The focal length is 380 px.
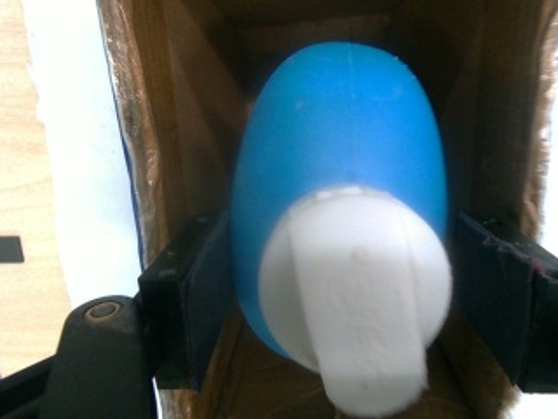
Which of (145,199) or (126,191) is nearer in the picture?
(145,199)

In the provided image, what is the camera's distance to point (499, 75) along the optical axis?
9.6cm

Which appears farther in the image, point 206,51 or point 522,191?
point 206,51

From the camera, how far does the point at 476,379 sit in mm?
95

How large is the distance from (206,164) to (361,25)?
0.517 ft

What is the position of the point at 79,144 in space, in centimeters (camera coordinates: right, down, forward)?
(-13.7, -4.5, 27.0)

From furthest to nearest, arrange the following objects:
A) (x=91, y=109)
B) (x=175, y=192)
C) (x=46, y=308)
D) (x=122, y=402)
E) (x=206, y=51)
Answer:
1. (x=46, y=308)
2. (x=91, y=109)
3. (x=206, y=51)
4. (x=175, y=192)
5. (x=122, y=402)

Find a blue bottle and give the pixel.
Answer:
(340, 164)

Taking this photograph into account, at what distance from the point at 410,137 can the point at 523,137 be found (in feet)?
0.122

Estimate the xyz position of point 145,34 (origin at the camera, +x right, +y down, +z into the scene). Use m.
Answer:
(-0.033, -0.043, 0.096)

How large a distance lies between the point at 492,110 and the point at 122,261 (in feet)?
0.857

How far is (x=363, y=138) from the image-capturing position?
68mm

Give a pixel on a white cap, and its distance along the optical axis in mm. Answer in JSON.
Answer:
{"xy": [358, 295], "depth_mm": 48}

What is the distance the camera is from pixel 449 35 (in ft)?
0.390

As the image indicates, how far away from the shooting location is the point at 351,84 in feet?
0.232

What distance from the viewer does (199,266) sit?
73mm

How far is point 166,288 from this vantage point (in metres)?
0.067

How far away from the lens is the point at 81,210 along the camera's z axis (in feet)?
0.924

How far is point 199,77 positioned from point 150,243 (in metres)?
0.073
